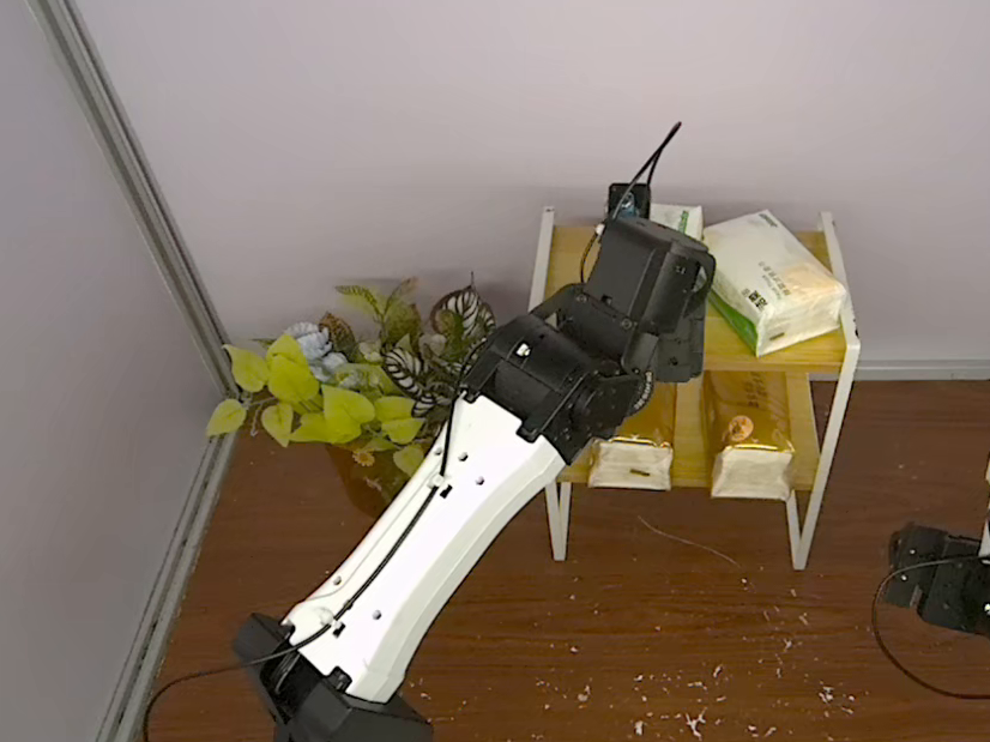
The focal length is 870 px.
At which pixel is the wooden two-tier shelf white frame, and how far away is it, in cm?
(762, 426), 84.6 cm
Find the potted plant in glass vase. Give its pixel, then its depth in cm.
(356, 376), 93.7 cm
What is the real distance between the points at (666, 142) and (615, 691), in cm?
59.9
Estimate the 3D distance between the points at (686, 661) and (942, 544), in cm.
40.1
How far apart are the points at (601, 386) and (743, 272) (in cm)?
32.9
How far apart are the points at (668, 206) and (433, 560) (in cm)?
42.9
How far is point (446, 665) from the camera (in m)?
0.958
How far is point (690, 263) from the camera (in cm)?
54.6
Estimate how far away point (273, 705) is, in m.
0.509
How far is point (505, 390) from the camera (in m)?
0.513
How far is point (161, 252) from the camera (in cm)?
107.6
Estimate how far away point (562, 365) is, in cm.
50.8
